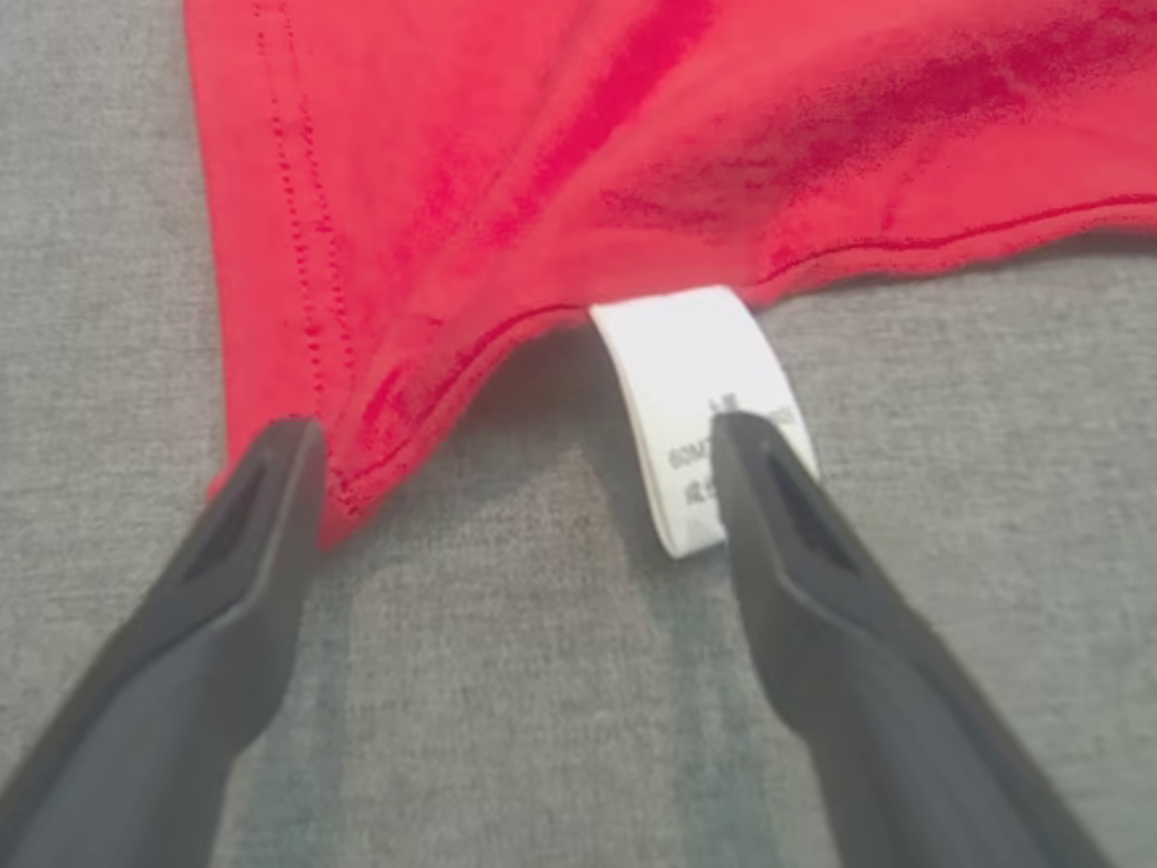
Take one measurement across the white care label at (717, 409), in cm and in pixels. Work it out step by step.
True span ≈ 2.1 cm
Edge pixels: (633, 435), (791, 388)
Span in pixels = √((791 − 633)² + (435 − 388)²) = 165 px
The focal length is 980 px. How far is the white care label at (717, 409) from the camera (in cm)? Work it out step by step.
Distance from the camera = focal length × true span ÷ span in pixels = 980 × 2.1 ÷ 165 = 12.5 cm
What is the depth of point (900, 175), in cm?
15.4
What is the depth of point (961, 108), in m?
0.16
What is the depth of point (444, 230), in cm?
15.0
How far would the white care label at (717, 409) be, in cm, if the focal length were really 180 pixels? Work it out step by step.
Distance from the camera = focal length × true span ÷ span in pixels = 180 × 2.1 ÷ 165 = 2.3 cm
